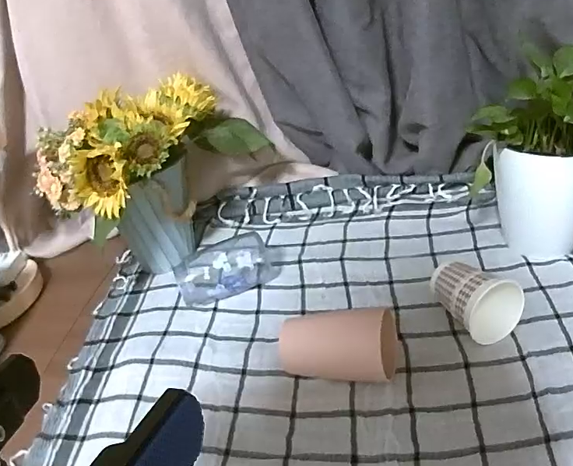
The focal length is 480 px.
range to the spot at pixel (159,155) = 22.6 inches
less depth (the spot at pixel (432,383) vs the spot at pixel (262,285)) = the spot at pixel (432,383)
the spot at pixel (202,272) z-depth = 23.8 inches
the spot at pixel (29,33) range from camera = 26.2 inches
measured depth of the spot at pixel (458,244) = 24.9 inches
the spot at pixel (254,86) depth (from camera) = 30.5 inches
